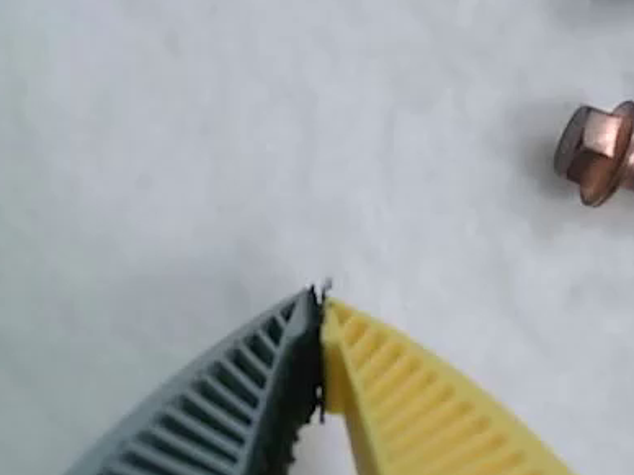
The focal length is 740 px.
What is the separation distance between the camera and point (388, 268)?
162mm

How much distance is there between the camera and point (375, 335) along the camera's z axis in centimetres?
12.2

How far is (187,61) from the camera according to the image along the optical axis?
0.566 feet

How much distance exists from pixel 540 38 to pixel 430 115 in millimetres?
30

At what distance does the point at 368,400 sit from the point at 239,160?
78 mm

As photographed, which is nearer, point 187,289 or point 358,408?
point 358,408

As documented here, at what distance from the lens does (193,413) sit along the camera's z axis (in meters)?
0.107

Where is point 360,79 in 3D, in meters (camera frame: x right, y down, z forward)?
(0.010, -0.036, 0.166)

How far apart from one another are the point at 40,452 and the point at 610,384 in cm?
12.3

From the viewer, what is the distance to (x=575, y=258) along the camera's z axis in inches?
6.18

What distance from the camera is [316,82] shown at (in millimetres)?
168

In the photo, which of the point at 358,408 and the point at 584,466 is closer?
the point at 358,408

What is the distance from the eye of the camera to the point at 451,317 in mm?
159

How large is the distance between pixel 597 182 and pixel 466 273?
0.034 meters

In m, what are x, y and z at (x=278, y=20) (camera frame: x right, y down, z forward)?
(-0.009, -0.051, 0.170)

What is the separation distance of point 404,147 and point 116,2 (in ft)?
0.251

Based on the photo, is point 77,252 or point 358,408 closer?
point 358,408

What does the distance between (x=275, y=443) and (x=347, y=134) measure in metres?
0.081

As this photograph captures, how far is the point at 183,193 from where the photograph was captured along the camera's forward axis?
0.170 m

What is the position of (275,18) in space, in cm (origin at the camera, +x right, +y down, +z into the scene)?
(-1.0, -5.1, 17.0)

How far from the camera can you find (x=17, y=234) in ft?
0.569
